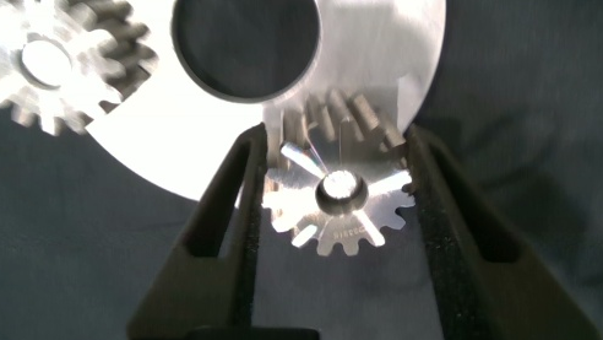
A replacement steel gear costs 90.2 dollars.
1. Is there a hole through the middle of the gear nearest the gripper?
Yes
2. Next, the distance between the blunt-toothed gear near (337,204) and pixel (368,236). [centimetres] Number only.
1.4
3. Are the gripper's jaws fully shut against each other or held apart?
Held apart
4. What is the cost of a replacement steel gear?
90.2 dollars
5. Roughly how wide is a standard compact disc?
About 12 centimetres
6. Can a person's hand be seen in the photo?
No
